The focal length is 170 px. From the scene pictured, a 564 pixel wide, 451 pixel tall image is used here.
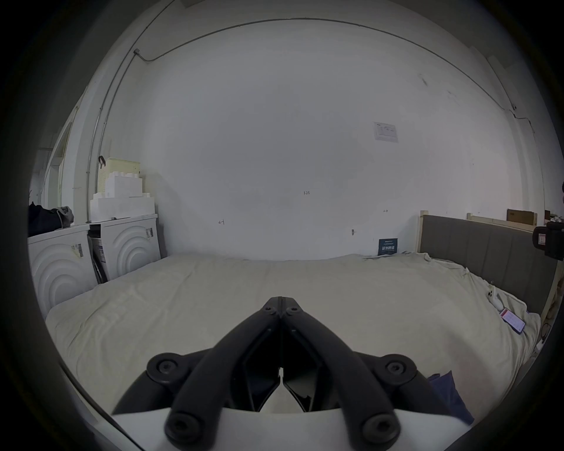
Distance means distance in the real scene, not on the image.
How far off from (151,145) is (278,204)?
143.6cm

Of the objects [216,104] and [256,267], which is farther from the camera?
[216,104]

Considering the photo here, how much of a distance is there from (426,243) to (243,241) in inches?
54.28

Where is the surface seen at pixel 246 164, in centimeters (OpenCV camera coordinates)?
(-26.2, -44.9, 114.6)

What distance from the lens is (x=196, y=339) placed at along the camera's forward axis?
36.5 centimetres

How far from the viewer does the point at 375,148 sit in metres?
1.04

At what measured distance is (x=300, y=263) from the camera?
40.68 inches

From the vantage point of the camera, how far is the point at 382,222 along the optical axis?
1109mm

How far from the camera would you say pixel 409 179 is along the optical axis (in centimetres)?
104.3

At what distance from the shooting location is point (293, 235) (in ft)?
3.86

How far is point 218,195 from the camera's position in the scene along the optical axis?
1.19 meters

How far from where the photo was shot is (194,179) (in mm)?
1195

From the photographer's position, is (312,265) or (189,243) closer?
(312,265)

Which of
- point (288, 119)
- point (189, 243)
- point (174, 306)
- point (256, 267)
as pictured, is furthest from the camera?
point (189, 243)

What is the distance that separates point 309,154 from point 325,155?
116mm

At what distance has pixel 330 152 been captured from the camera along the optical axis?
3.556 ft

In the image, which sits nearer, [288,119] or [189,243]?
[288,119]

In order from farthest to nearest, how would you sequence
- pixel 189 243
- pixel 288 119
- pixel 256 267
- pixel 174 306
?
pixel 189 243 > pixel 288 119 > pixel 256 267 > pixel 174 306

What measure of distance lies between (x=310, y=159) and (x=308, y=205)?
32.7 centimetres

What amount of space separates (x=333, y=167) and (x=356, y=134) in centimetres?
34.0

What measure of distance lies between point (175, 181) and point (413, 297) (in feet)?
5.74

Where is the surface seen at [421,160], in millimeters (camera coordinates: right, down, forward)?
(1168, -551, 1006)

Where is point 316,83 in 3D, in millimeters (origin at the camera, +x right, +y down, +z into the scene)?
(278, -1159, 1007)
